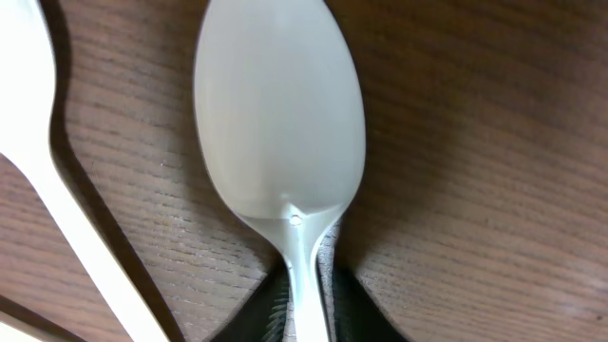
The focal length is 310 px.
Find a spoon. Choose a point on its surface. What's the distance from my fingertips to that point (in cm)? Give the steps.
Where the fingertips would meet: at (303, 281), depth ≈ 9.5 cm
Spoon: at (279, 104), depth ≈ 6.8 cm
Forward = object depth − fingertip depth = 6.8 − 9.5 = -2.7 cm
Right of the fingertips ≈ -0.5 cm
Down from the fingertips ≈ -4.9 cm
Straight-line distance = √(forward² + right² + down²) = √((-2.7)² + (-0.5)² + (-4.9)²) = 5.6 cm
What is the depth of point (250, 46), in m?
0.06
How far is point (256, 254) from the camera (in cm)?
9.1
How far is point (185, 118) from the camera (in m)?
0.07
